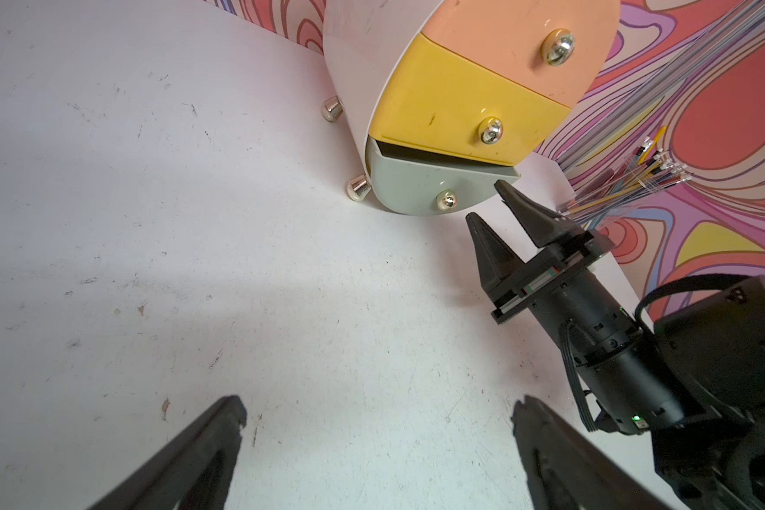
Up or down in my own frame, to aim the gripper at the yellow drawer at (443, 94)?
For pointing at the yellow drawer at (443, 94), the required vertical shift in the tool frame is up.
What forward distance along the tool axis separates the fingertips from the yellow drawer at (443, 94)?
In the pointing direction, the distance still to close between the jaws and the yellow drawer at (443, 94) is 7.3 in.
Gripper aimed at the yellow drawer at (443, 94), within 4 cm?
no
